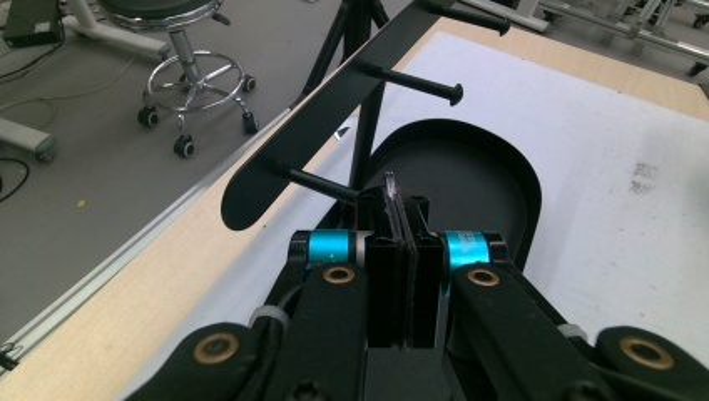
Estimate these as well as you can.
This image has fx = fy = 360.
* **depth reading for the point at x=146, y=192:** 112.7 centimetres
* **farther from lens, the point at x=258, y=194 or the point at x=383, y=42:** the point at x=383, y=42
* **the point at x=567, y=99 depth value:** 44.6 centimetres
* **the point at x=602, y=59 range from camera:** 54.0 centimetres
